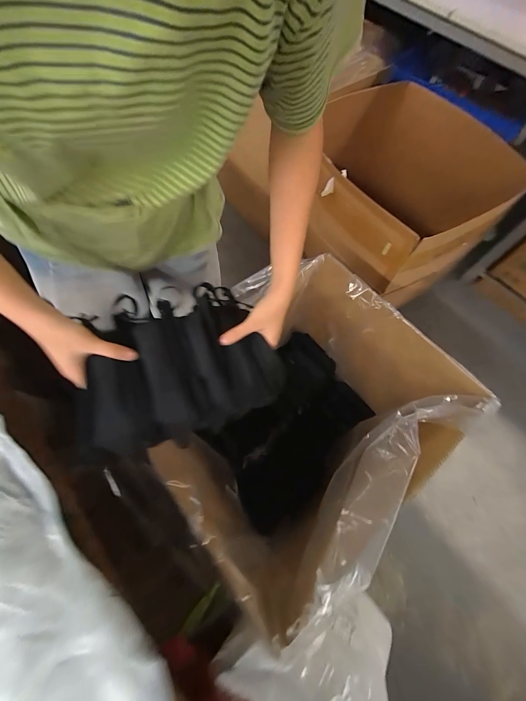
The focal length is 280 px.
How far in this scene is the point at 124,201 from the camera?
0.352 meters

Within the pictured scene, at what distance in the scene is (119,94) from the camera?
8.39 inches

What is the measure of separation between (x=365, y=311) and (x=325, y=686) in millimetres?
831

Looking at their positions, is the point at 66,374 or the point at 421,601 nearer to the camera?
the point at 66,374

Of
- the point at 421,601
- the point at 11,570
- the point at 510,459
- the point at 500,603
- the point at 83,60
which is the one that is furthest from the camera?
the point at 510,459

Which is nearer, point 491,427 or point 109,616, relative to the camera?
point 109,616

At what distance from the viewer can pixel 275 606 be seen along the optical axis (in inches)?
21.22

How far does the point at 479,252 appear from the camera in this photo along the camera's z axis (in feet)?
4.221

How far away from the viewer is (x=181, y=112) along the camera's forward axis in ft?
0.789

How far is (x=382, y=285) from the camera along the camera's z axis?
0.912 metres

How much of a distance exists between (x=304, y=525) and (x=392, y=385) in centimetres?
50.7

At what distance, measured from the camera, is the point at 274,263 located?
416mm

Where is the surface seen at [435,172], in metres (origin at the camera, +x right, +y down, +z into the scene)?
(0.655, -0.679, 1.073)

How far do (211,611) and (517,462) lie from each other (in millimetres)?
1348

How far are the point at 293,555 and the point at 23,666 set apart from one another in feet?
2.347

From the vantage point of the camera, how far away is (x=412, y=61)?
1262 millimetres

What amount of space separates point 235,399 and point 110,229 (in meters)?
0.300

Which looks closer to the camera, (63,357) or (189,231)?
(63,357)

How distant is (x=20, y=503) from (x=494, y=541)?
1440 millimetres

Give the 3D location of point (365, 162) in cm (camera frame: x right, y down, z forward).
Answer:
(41.8, -77.1, 115.4)

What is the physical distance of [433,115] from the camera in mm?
1033

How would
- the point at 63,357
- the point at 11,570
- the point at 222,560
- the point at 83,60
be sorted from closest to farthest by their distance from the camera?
the point at 83,60, the point at 11,570, the point at 63,357, the point at 222,560

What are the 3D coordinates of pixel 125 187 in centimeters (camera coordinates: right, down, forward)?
(-16.0, -19.1, 32.9)
